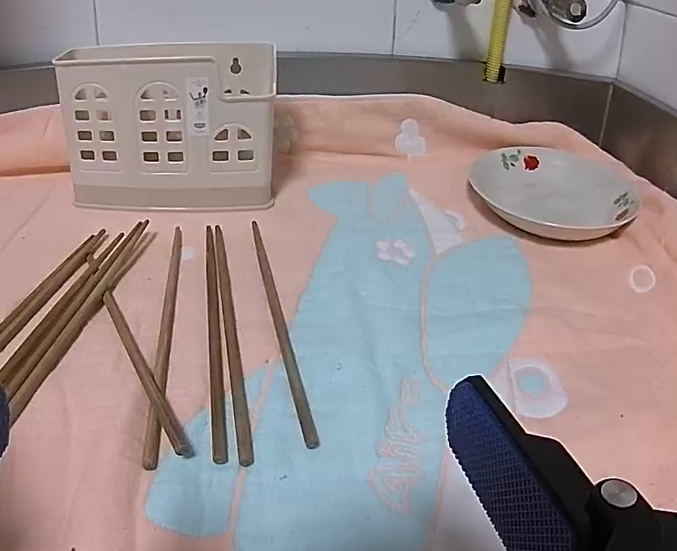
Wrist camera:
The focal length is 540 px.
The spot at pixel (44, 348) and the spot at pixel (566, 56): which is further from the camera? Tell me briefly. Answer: It's the spot at pixel (566, 56).
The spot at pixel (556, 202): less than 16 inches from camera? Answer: nope
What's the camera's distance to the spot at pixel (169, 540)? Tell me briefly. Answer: Approximately 9 inches.
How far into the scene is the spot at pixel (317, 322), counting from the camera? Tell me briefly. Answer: Roughly 14 inches from the viewpoint.
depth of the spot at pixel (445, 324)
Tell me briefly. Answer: It's 15 inches away.
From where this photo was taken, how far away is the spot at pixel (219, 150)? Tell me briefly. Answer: Looks like 18 inches.
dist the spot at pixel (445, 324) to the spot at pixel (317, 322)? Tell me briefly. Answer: 4 inches
